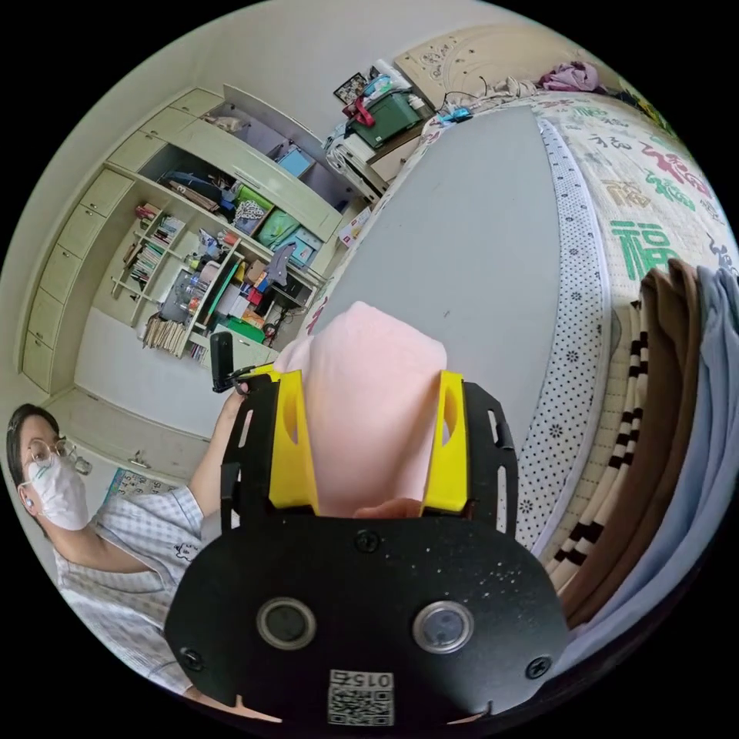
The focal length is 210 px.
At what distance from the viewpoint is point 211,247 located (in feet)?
5.884
